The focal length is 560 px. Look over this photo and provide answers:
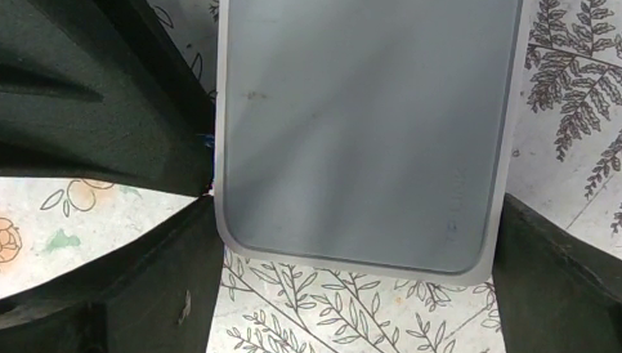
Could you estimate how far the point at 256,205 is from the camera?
0.453 ft

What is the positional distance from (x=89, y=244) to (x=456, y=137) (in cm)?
11.8

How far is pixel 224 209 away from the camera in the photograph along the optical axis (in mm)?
140

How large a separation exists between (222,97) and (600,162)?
0.099m

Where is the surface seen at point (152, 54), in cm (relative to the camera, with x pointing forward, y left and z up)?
(13.5, 3.8, 2.9)

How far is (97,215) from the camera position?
175 mm

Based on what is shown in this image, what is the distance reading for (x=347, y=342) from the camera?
0.170 metres

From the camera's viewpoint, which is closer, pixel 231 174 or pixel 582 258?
pixel 582 258

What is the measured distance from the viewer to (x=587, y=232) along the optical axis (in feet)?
0.482

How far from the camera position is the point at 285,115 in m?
0.130

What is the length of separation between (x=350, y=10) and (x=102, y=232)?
0.105 m

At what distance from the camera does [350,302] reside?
16.6cm

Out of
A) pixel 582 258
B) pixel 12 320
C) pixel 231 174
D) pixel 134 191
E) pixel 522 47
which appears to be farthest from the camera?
pixel 134 191

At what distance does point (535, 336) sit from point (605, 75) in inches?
2.76

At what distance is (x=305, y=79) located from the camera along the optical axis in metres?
0.126

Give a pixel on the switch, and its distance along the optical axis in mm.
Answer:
(375, 43), 121 mm

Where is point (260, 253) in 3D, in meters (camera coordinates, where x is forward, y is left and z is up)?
(0.142, 0.012, -0.019)
